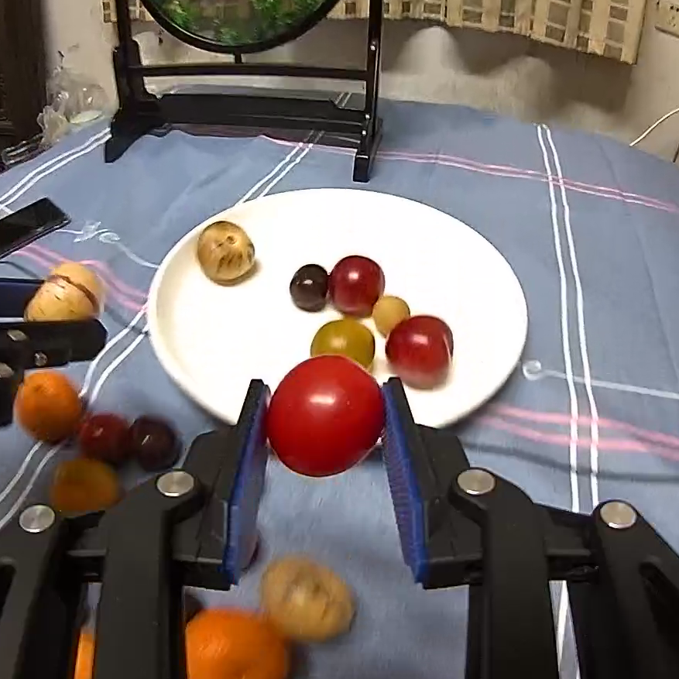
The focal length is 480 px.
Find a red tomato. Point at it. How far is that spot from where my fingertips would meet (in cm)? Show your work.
Where the fingertips would meet: at (330, 403), depth ≈ 12.9 cm
Red tomato: at (325, 414), depth ≈ 10.2 cm
Ahead = object depth - fingertip depth = 10.2 - 12.9 = -2.7 cm
Right of the fingertips ≈ -0.1 cm
Down from the fingertips ≈ -0.5 cm
Straight-line distance = √(ahead² + right² + down²) = √((-2.7)² + (-0.1)² + (-0.5)²) = 2.7 cm
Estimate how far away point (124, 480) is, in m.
0.230
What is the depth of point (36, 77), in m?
1.340
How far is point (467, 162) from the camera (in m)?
0.524
